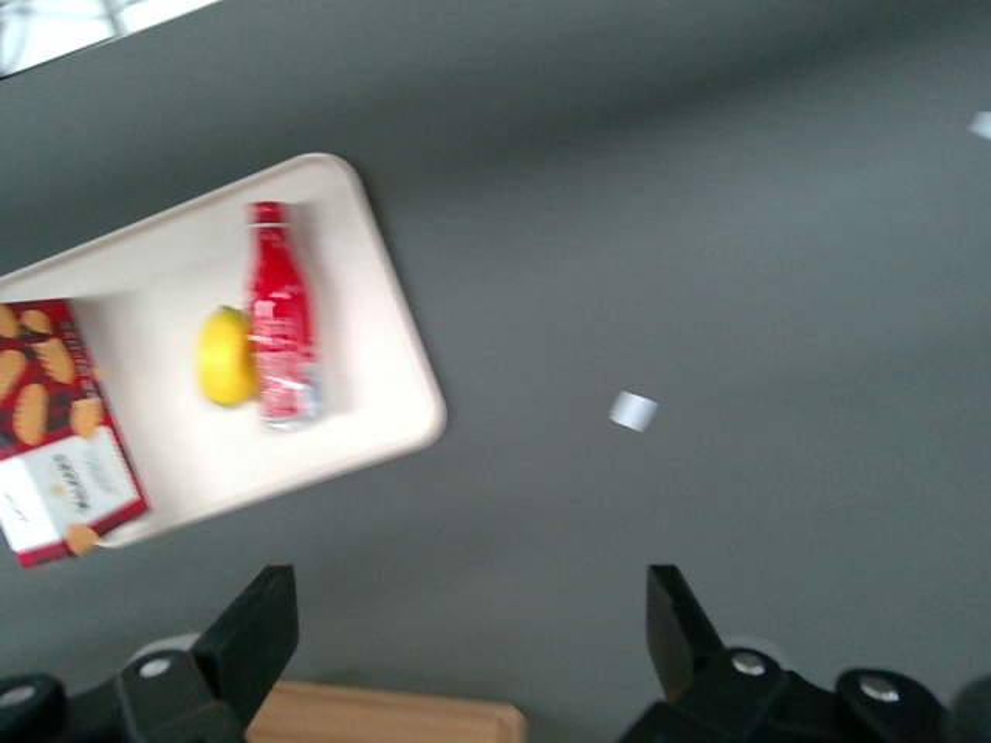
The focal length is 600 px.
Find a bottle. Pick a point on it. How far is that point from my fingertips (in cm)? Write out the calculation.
Where the fingertips would meet: at (465, 577), depth ≈ 15.5 cm
Bottle: at (281, 328), depth ≈ 48.9 cm
Forward = object depth − fingertip depth = 48.9 − 15.5 = 33.4 cm
Right of the fingertips ≈ -17.2 cm
Down from the fingertips ≈ -8.9 cm
Straight-line distance = √(forward² + right² + down²) = √(33.4² + (-17.2)² + (-8.9)²) = 38.6 cm
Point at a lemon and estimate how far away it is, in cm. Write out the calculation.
Pixel: (225, 358)
Edges: (216, 311), (231, 406)
Apparent size = √((231 − 216)² + (406 − 311)²) = 96 px
Actual size ≈ 8.1 cm
Distance = focal length × actual size / apparent size = 600 × 8.1 / 96 = 50.6 cm
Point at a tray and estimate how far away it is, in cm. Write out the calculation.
Pixel: (395, 393)
Edges: (167, 209), (283, 493)
Apparent size = √((283 − 167)² + (493 − 209)²) = 307 px
Actual size ≈ 27.3 cm
Distance = focal length × actual size / apparent size = 600 × 27.3 / 307 = 53.4 cm
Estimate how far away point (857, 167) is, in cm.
48.4
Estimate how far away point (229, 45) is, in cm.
49.3
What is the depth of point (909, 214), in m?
0.49
